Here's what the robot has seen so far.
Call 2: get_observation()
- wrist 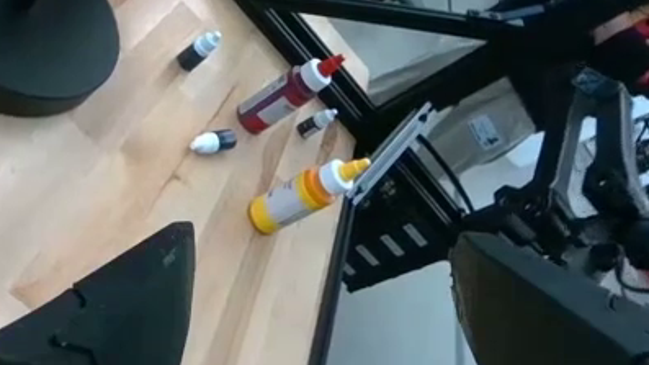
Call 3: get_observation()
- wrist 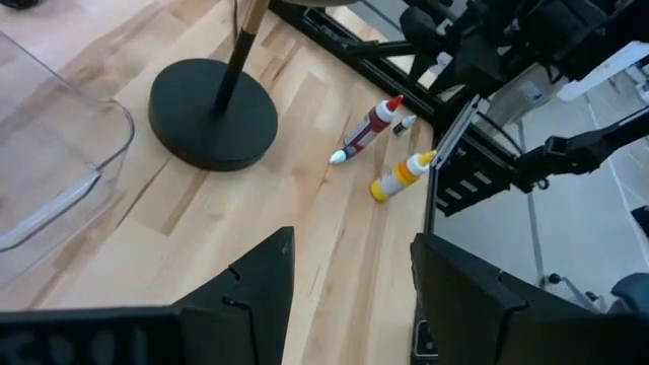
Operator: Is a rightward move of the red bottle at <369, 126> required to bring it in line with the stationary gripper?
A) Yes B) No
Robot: B
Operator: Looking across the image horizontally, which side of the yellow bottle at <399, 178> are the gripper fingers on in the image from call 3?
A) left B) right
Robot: A
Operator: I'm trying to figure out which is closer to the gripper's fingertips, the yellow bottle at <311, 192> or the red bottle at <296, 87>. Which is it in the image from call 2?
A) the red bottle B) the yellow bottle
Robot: B
